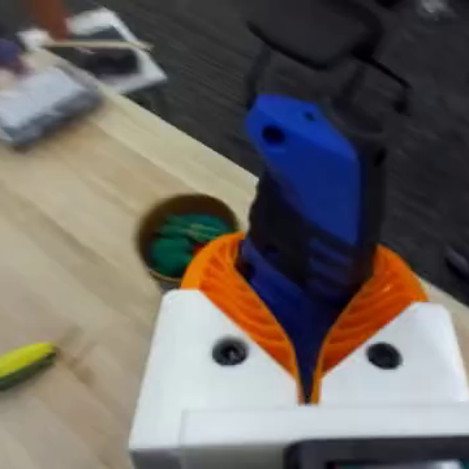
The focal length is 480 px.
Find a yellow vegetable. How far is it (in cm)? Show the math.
Pixel: (16, 365)
Edge pixels: (8, 352), (22, 380)
Size in pixels = sqrt((22 - 8)^2 + (380 - 352)^2) = 31 px
True size: about 3.9 cm
Depth = focal length * true size / size in pixels = 480 * 3.9 / 31 = 60.4 cm
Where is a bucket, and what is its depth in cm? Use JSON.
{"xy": [158, 211], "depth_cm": 66.2}
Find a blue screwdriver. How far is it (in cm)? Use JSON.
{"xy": [305, 184], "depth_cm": 15.5}
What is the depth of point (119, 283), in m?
0.69
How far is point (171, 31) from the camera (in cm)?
268.2
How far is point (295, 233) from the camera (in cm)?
16.4
